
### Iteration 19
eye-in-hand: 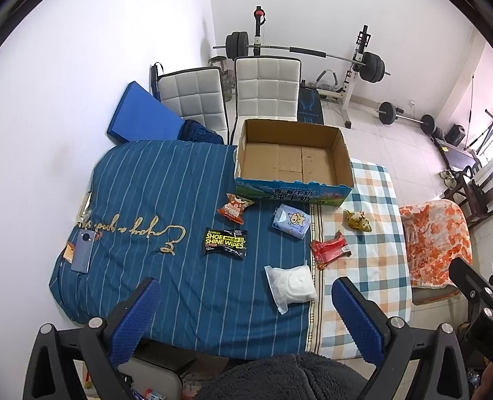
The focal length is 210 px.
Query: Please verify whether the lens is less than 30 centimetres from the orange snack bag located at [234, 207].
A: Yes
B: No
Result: B
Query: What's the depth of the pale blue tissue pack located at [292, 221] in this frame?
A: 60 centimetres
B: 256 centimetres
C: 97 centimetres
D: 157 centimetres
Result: A

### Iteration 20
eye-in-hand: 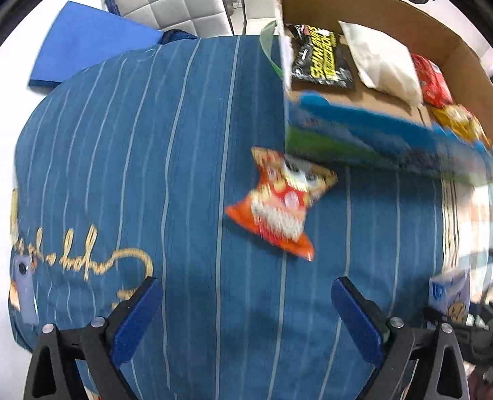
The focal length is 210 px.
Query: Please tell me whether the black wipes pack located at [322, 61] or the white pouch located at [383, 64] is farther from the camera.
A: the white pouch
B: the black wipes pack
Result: B
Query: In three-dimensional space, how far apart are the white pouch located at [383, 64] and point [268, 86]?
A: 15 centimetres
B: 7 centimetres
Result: A
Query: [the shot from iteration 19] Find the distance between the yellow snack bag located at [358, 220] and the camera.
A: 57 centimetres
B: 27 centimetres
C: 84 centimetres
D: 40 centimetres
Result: A
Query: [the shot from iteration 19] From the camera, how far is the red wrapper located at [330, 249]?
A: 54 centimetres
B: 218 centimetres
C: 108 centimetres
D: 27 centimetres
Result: A
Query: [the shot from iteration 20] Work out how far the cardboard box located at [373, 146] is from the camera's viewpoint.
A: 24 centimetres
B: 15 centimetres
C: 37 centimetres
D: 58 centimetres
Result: B
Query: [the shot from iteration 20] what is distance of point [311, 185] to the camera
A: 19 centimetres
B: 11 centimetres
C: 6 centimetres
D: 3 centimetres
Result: A
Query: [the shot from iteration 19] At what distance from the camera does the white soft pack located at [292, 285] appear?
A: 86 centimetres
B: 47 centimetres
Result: B
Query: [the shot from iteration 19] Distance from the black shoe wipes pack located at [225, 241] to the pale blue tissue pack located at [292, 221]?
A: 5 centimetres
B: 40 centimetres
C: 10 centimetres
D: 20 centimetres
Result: D
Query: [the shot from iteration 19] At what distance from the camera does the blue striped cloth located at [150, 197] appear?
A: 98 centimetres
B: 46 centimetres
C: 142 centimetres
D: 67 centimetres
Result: D
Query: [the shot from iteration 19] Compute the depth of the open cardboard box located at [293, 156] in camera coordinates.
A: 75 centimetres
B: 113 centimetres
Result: A
